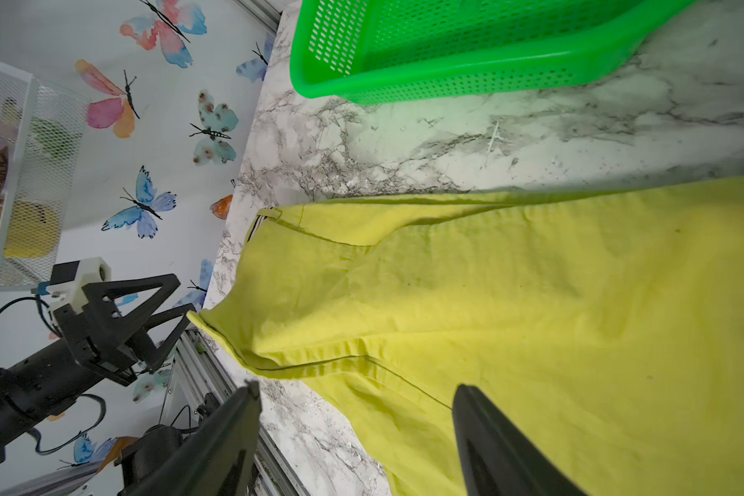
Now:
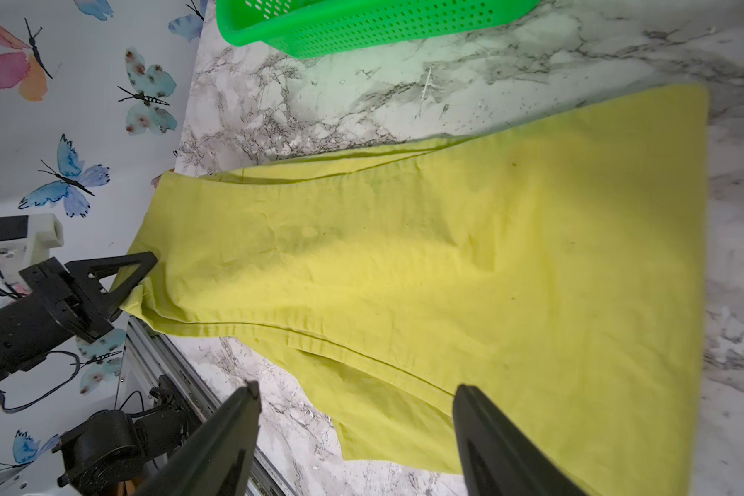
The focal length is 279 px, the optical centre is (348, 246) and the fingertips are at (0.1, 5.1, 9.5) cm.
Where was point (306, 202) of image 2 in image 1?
[385, 247]
